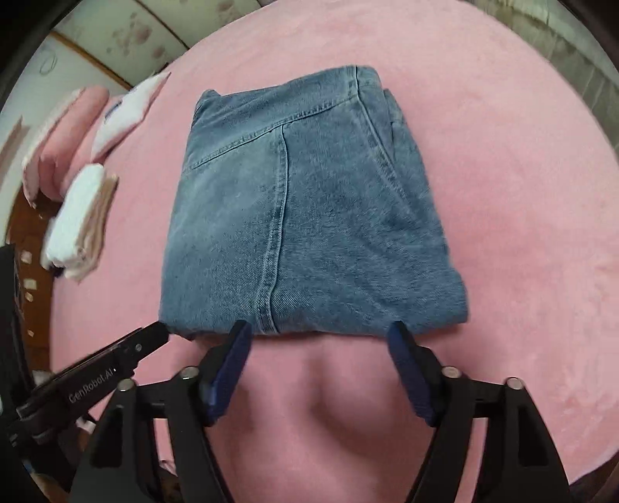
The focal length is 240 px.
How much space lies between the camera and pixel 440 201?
0.210m

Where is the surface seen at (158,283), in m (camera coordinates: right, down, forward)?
(-0.219, 0.029, 0.277)

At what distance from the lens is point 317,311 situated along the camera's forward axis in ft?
0.600

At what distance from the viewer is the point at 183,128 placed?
33.6 centimetres

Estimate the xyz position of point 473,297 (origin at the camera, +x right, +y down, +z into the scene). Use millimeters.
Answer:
(146, 33, 186)

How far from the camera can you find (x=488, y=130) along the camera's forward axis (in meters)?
0.209

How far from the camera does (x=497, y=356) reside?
167mm

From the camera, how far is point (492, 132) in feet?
0.680

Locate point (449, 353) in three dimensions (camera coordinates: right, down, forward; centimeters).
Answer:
(12.1, 8.2, 18.0)

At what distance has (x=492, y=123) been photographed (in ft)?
0.685

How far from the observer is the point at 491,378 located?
164 millimetres

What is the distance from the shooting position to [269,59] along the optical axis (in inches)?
13.00
